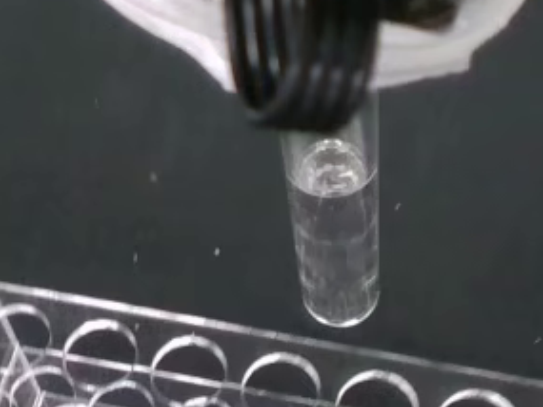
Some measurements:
Find the depth of the spot at pixel (250, 248).
394 mm, roughly.
How far from the camera would you say the spot at pixel (517, 379) is?
Somewhere near 361 mm.
How far back from the lens is the spot at pixel (113, 272)?
I'd estimate 390 mm.
How far away does the spot at pixel (174, 271) sit from the point where this was shot?
It's roughly 389 mm from the lens.
Tell me how far into the scene the spot at pixel (120, 115) sits, measured from the camera.
Depth: 429 mm.
